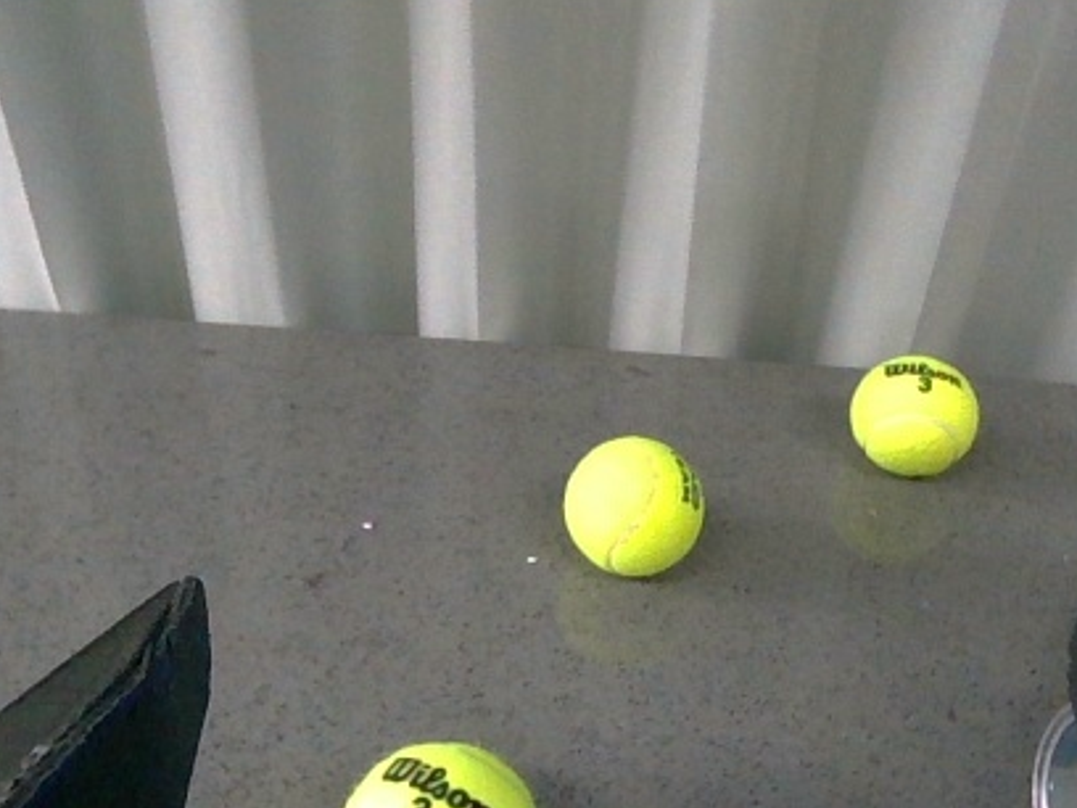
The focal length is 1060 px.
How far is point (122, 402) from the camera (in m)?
0.636
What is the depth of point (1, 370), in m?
0.660
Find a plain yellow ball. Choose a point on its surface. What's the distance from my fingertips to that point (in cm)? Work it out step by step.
Where the fingertips would meet: pixel (627, 625), depth ≈ 10.2 cm
Plain yellow ball: pixel (914, 402), depth ≈ 57.9 cm
Forward = object depth − fingertip depth = 57.9 − 10.2 = 47.7 cm
Right of the fingertips ≈ 20.0 cm
Down from the fingertips ≈ -2.2 cm
Total distance = √(forward² + right² + down²) = √(47.7² + 20.0² + (-2.2)²) = 51.8 cm
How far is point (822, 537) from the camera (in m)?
0.559
